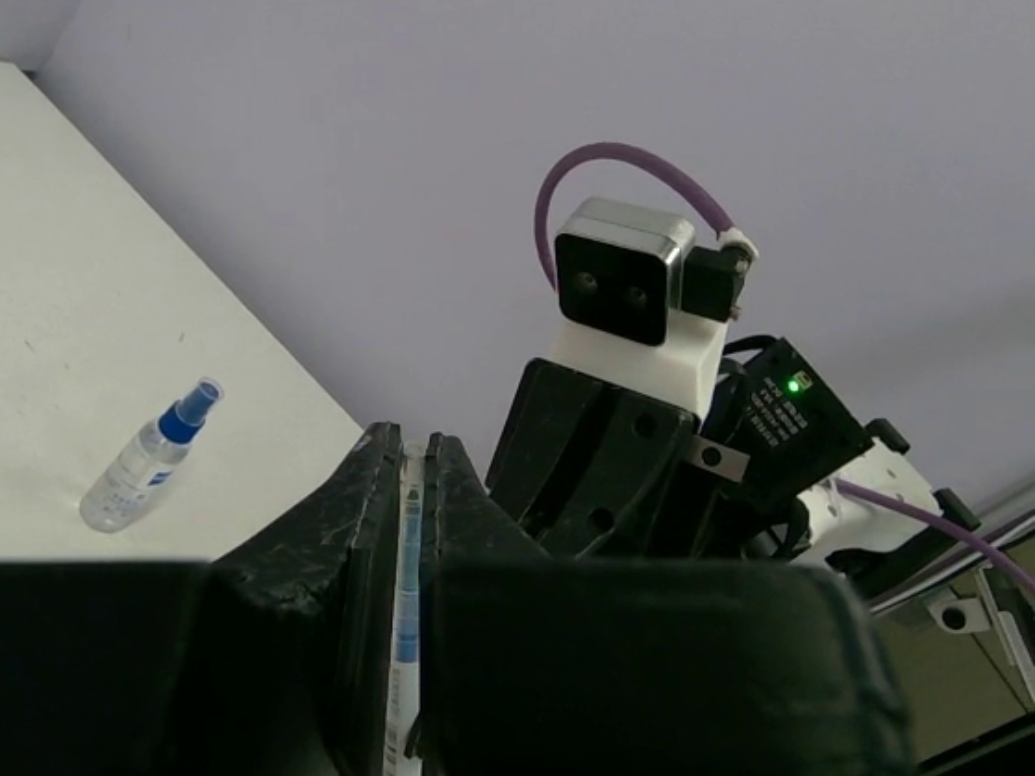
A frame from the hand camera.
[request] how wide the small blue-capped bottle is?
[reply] About 3.0 centimeters.
